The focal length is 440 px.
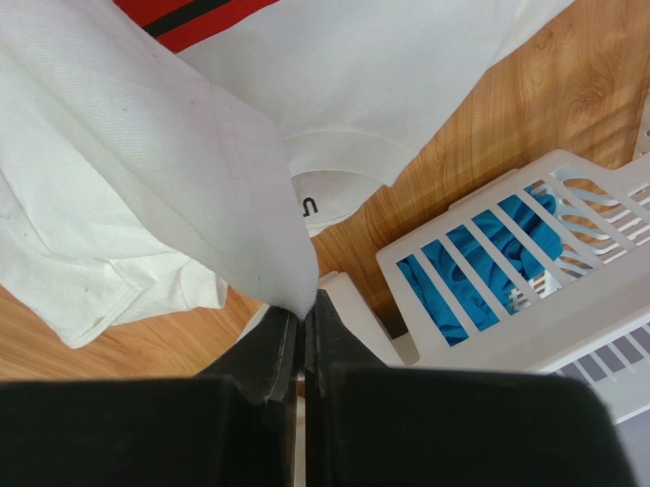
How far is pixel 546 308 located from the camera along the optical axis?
10.00 inches

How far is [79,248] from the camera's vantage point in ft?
0.702

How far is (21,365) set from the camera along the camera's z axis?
296 millimetres

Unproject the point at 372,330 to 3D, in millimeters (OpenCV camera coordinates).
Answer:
(31, 58, 294)

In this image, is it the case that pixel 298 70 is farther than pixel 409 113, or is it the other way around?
pixel 409 113

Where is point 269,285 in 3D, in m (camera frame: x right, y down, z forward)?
(-0.016, 0.012, 0.121)

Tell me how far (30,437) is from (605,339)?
0.832 ft

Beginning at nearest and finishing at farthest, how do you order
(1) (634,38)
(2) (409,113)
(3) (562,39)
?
(2) (409,113), (3) (562,39), (1) (634,38)

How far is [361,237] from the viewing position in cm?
34.0

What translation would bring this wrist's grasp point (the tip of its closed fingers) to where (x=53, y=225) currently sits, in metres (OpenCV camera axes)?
(-0.122, -0.025, 0.054)

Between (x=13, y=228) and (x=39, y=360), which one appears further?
(x=39, y=360)

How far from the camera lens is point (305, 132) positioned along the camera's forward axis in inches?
9.79

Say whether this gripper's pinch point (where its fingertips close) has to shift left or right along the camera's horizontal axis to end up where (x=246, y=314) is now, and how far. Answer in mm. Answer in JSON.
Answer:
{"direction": "left", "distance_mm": 55}

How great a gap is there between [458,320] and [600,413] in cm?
25.0

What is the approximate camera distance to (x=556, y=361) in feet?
0.734

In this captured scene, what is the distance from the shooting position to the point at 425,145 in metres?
0.273

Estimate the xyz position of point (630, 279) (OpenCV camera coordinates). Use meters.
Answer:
(0.165, 0.019, 0.244)

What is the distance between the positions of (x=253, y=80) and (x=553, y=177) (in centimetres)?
21.3

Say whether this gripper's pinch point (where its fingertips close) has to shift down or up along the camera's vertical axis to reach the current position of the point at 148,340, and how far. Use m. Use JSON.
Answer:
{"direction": "down", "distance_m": 0.058}

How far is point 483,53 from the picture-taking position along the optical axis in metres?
0.248

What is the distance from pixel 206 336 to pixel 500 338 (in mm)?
220

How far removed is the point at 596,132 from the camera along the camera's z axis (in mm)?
359

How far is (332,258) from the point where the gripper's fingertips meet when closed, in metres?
0.195

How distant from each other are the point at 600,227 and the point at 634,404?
0.908ft

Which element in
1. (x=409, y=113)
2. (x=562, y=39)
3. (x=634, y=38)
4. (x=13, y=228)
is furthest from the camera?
(x=634, y=38)

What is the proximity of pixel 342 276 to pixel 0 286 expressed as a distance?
0.733ft

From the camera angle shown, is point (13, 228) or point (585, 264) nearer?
point (13, 228)
